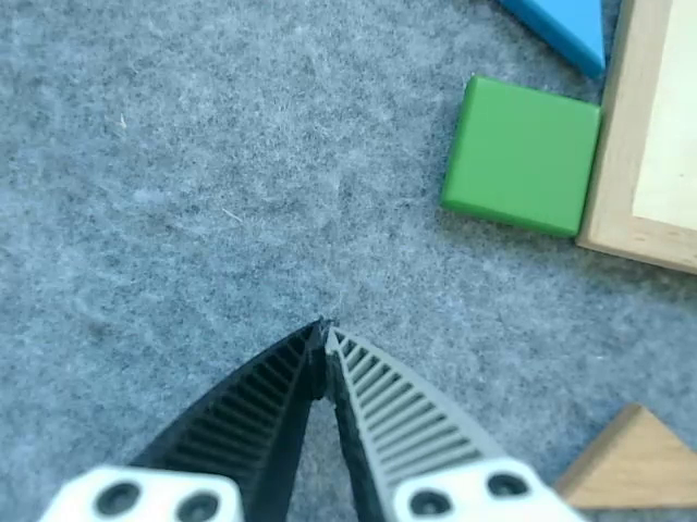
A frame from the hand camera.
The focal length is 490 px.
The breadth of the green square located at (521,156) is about 4 centimeters.
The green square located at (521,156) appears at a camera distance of 13 centimeters.
